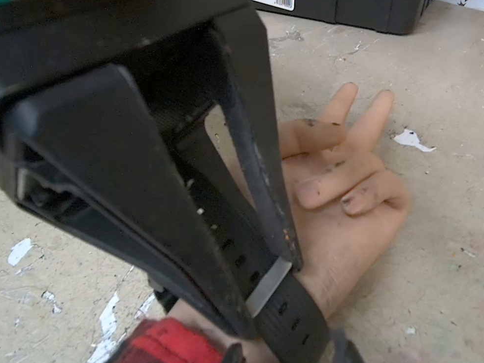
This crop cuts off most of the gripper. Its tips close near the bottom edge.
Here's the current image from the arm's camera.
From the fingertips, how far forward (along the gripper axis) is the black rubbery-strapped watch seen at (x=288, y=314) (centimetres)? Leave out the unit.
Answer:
1.6
